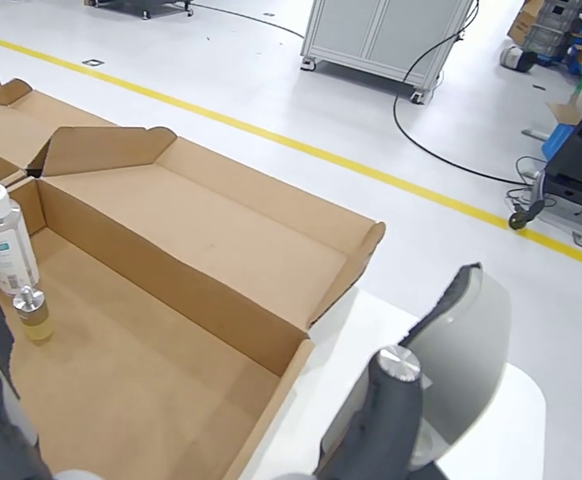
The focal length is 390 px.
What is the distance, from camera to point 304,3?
197.03 inches

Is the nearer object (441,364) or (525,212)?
(441,364)

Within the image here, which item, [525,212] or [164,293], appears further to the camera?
[525,212]

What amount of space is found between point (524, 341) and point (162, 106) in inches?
74.99

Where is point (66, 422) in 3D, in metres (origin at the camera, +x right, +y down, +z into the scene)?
(-0.175, 0.145, 0.267)

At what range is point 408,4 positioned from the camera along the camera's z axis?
2623 millimetres

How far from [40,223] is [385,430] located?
43.8 cm

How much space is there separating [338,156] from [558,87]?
303.4cm

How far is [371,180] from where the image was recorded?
1.92 metres

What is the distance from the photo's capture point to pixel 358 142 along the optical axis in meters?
2.19

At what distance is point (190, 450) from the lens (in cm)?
28.4

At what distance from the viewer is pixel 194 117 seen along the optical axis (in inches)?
78.66

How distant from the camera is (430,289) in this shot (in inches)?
56.07

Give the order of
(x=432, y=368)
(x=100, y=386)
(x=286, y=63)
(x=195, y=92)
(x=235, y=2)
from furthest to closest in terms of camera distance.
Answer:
(x=235, y=2)
(x=286, y=63)
(x=195, y=92)
(x=100, y=386)
(x=432, y=368)

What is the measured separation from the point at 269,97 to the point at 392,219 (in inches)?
47.96

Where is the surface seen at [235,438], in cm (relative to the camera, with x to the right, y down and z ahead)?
(-4.4, 15.9, 30.0)

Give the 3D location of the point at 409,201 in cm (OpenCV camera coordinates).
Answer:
(51.3, -17.3, 185.1)

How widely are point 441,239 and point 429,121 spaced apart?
4.003 feet

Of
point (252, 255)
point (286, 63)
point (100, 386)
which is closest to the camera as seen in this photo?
point (100, 386)

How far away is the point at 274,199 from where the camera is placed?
534mm

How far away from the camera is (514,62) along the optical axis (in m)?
3.94

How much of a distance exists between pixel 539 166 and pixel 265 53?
2.05 metres

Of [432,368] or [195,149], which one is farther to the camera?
[195,149]
